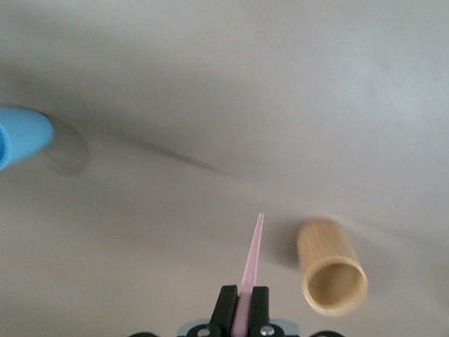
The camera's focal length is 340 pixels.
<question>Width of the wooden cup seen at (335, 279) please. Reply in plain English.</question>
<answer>The span of the wooden cup seen at (335, 279) from edge to edge is 0.07 m.</answer>
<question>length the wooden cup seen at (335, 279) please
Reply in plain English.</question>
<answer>Lengthwise, the wooden cup seen at (335, 279) comes in at around 0.15 m.</answer>
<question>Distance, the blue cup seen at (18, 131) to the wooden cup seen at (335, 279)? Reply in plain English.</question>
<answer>distance from the blue cup seen at (18, 131) to the wooden cup seen at (335, 279) is roughly 0.47 m</answer>
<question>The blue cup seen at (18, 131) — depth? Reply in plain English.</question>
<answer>The camera sees the blue cup seen at (18, 131) at a depth of 0.42 m.</answer>
